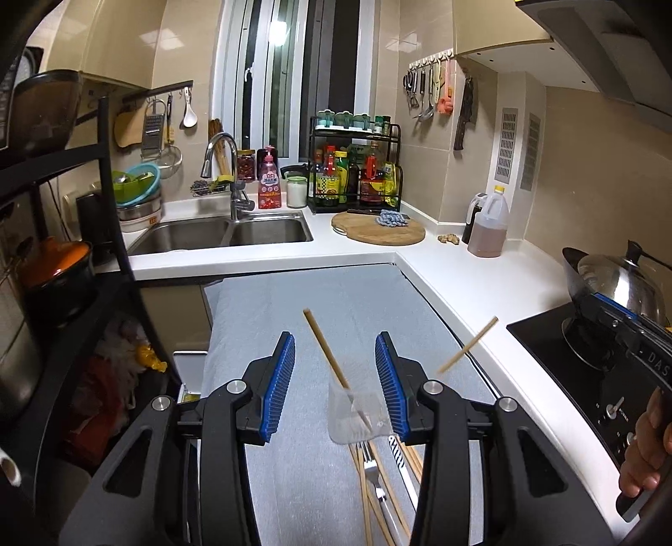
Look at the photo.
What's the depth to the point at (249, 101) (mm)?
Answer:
That's 997 mm.
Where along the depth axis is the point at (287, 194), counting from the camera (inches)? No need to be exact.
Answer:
Roughly 44 in.
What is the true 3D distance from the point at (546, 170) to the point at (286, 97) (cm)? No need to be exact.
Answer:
Straight line: 118 cm.
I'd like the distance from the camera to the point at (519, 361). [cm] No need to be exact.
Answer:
Roughly 37 cm from the viewpoint.
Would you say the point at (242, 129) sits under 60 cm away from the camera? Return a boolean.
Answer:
False
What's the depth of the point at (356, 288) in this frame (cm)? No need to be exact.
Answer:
66 cm from the camera.
